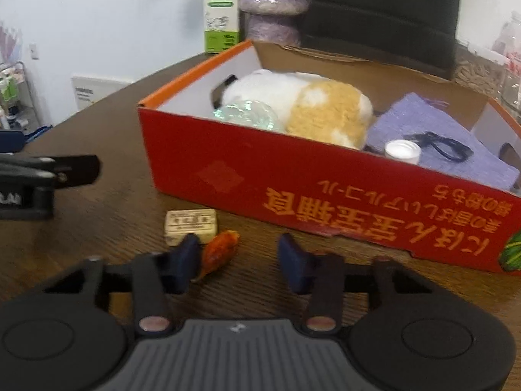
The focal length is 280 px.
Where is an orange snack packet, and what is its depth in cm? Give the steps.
Position in the image: (219, 250)
Endpoints: (207, 242), (226, 264)
Span in pixels = √((226 - 207)² + (264 - 242)²) = 29 px
True span ≈ 1.7 cm
Distance from the camera = focal length × true span / span in pixels = 280 × 1.7 / 29 = 16.4 cm
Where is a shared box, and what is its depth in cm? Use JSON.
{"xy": [314, 187], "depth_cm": 15.4}
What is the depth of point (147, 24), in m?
0.724
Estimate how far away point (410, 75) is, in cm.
28.4
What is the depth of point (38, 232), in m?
0.178
